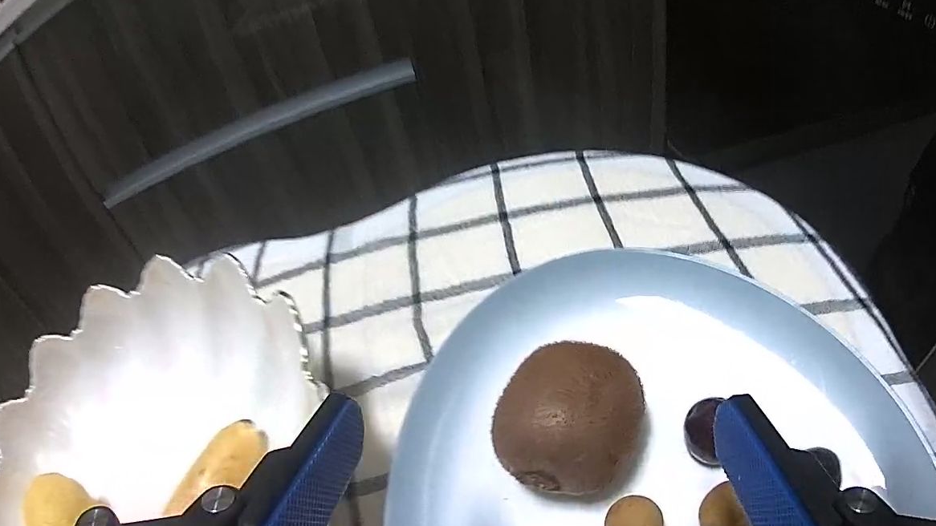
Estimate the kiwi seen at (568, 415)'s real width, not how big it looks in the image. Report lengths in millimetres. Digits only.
59
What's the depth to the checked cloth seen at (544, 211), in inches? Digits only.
12.7
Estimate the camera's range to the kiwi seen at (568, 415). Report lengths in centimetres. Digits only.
17.1
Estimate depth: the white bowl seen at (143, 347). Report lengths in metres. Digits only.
0.241
